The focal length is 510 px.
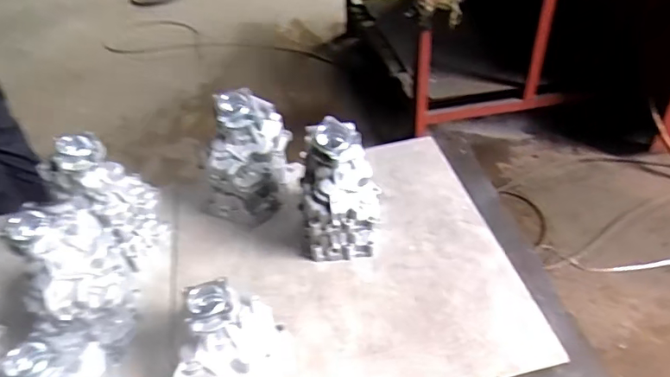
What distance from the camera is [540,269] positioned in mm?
1164

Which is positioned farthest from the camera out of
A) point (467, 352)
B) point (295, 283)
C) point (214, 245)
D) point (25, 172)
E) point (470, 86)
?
point (470, 86)

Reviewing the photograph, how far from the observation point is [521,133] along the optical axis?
2083 mm

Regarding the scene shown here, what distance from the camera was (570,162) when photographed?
190.6 centimetres

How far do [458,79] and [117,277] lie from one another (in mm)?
1552

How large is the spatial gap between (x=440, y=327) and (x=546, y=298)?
24.2cm

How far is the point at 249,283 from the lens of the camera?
1.215 m

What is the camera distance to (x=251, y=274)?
1.239m

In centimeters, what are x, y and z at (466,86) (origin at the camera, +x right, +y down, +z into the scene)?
(52.9, -40.7, 204.4)

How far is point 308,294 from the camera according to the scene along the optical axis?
1187mm

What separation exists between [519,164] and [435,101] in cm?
42.3

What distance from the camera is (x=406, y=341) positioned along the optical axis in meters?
1.052

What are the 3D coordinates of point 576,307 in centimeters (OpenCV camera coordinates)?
(74.9, 36.8, 157.9)

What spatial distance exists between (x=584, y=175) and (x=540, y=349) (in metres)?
1.026

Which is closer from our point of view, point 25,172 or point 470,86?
point 25,172

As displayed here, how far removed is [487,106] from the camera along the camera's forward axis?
2.071 metres

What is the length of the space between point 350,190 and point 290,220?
306 millimetres

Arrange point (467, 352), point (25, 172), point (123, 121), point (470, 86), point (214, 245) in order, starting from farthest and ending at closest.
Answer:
1. point (123, 121)
2. point (470, 86)
3. point (25, 172)
4. point (214, 245)
5. point (467, 352)

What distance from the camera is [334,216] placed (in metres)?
1.131

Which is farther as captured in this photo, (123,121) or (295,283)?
(123,121)

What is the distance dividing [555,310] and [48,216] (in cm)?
104.0

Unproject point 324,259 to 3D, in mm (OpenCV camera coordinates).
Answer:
(-26, 174, 1246)

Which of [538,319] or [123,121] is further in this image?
[123,121]
